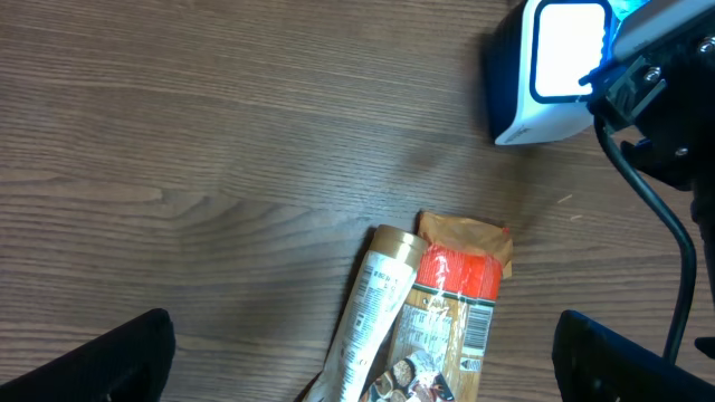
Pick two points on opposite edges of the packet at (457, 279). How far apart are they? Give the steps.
Real span ≈ 13.9 cm
Edge pixels: (437, 368), (471, 219)
Apparent span = √((471 - 437)² + (368 - 219)²) = 153 px
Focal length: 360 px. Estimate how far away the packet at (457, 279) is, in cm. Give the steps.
Distance from the camera = focal length · real span / apparent span = 360 · 13.9 / 153 = 32.7 cm
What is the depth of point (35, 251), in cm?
30.2
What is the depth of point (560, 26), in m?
0.300
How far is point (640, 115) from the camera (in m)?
0.181
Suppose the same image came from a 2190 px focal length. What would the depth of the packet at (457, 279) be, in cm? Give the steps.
Distance from the camera = focal length · real span / apparent span = 2190 · 13.9 / 153 = 199.0 cm
